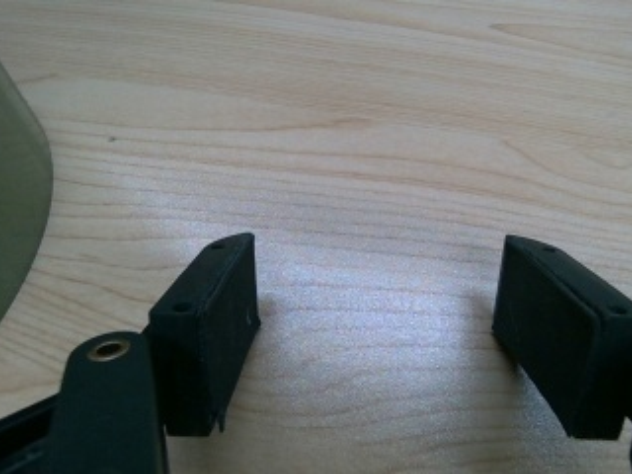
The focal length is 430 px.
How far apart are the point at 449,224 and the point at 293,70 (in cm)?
8.1

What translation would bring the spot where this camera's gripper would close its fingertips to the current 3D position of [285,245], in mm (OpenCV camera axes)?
(-24, -4, 10)

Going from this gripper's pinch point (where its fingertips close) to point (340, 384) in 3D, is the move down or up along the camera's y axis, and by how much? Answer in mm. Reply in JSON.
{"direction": "down", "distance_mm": 29}

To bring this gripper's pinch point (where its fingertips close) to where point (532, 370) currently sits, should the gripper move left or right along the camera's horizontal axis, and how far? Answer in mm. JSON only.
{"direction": "right", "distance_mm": 25}

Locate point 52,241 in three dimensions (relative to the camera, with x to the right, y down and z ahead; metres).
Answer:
(-0.075, 0.001, 0.126)

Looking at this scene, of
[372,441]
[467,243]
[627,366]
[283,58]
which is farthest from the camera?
[283,58]

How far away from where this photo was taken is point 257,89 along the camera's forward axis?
0.498ft

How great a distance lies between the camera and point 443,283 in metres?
0.114

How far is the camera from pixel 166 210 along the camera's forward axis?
12.9cm

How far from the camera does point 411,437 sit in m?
0.096

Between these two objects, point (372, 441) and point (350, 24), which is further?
point (350, 24)

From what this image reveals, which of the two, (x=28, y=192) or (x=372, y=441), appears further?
(x=28, y=192)

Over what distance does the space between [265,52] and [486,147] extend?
0.289ft

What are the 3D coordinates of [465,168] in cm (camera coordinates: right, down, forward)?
(4.7, -2.1, 13.2)

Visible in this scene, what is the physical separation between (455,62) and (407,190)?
0.202 ft

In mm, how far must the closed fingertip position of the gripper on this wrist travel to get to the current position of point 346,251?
11

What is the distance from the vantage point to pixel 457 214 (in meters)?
0.124

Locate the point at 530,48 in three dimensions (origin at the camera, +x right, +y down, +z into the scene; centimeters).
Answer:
(8.2, -7.2, 15.8)

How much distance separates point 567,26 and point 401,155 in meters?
0.096

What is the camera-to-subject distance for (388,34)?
0.537ft

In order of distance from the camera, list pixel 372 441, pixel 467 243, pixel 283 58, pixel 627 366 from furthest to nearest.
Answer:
pixel 283 58 → pixel 467 243 → pixel 372 441 → pixel 627 366

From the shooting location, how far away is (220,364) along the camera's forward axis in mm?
73

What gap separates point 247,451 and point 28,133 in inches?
3.76

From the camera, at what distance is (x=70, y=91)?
0.156m

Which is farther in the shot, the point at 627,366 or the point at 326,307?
the point at 326,307

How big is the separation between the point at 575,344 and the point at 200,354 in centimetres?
5.9

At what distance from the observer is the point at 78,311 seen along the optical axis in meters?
0.116
